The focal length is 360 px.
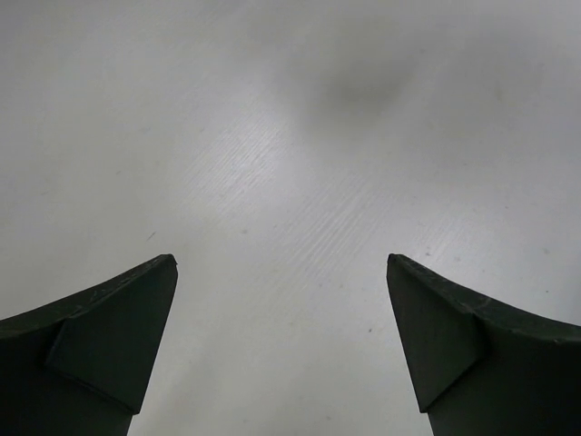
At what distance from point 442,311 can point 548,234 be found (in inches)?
14.14

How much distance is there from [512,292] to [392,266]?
0.285 m

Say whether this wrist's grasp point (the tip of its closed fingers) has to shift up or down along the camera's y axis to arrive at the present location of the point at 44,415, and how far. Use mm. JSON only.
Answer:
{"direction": "down", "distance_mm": 24}

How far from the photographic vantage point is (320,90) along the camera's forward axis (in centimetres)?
35.6

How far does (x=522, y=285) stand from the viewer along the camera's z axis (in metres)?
0.358

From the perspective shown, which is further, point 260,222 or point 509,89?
point 509,89

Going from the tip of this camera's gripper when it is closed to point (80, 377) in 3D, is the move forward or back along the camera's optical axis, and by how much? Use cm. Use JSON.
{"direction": "back", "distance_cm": 6.5}

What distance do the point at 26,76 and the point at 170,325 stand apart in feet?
0.847

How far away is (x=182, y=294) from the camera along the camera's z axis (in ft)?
1.016

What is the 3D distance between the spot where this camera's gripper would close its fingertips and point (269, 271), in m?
0.177

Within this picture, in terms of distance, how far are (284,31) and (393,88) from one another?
0.415ft

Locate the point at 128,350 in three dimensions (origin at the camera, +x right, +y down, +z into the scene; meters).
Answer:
(-0.051, 0.039, 0.108)

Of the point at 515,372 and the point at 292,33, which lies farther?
the point at 292,33

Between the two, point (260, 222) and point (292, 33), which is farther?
point (292, 33)

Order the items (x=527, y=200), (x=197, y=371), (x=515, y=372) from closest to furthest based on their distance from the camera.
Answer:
(x=515, y=372) → (x=197, y=371) → (x=527, y=200)

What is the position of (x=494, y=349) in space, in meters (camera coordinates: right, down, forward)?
(0.040, 0.025, 0.071)

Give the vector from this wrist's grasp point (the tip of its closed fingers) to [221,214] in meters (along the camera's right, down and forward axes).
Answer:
(-0.060, -0.024, 0.175)

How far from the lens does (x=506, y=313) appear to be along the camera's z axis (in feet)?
0.270

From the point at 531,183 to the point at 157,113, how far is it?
0.389 meters

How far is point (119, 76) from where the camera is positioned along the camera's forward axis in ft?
1.080

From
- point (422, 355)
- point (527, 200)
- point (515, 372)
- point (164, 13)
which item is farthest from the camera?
point (527, 200)

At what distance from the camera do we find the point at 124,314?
0.349 feet

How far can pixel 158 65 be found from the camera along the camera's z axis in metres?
0.336

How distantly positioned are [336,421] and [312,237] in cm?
16.5

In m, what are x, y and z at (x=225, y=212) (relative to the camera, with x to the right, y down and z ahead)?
(-0.062, -0.010, 0.325)

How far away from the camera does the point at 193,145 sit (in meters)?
0.330

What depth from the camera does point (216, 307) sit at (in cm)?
31.2
